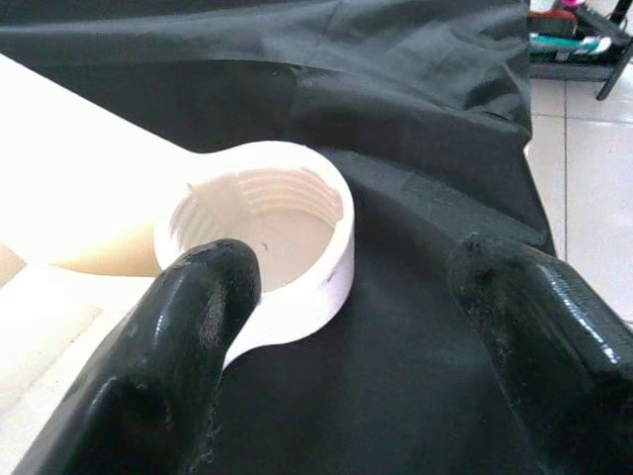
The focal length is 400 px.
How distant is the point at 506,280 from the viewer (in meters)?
0.077

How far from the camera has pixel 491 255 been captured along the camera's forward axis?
8.4cm

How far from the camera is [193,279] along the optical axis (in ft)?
0.226

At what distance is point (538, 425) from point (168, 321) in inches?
2.61

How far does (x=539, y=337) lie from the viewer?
67 mm

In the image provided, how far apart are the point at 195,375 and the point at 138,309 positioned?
14mm

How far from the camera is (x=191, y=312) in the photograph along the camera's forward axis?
70mm

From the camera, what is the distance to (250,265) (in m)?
0.096

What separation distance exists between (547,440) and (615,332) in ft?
0.073

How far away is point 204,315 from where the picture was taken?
0.238 feet

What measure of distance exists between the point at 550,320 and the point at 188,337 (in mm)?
59

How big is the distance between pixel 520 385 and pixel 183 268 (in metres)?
0.066

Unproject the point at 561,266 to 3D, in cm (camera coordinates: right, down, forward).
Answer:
(4.4, 0.5, 7.3)

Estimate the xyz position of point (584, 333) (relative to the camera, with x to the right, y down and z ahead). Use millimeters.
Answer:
(40, 14, 60)

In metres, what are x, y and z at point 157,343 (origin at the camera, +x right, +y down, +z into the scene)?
(-0.025, 0.016, 0.062)

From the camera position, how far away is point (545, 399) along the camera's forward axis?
0.219 feet

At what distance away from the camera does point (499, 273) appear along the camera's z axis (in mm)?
80
